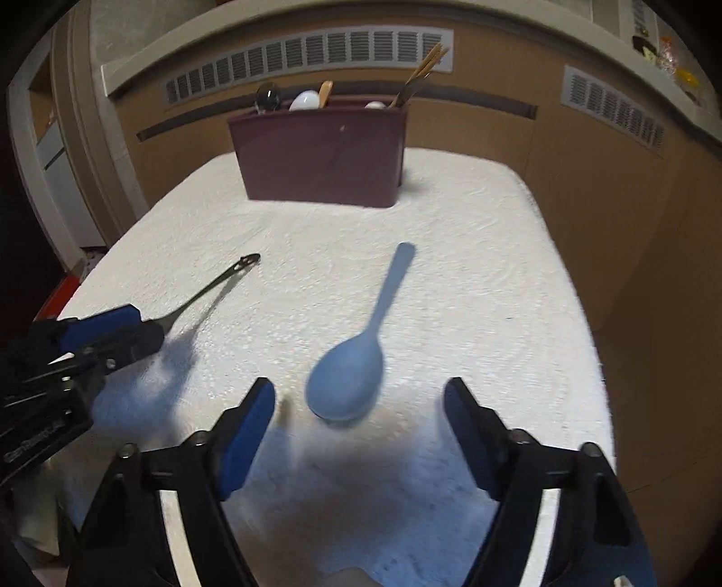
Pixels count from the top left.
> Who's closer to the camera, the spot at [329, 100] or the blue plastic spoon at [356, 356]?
the blue plastic spoon at [356, 356]
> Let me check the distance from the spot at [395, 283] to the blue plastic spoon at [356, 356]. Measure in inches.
~2.8 inches
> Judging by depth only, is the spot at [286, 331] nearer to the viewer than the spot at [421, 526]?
nope
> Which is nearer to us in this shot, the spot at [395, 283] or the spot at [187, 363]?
the spot at [187, 363]
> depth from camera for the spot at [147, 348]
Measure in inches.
~4.4 inches
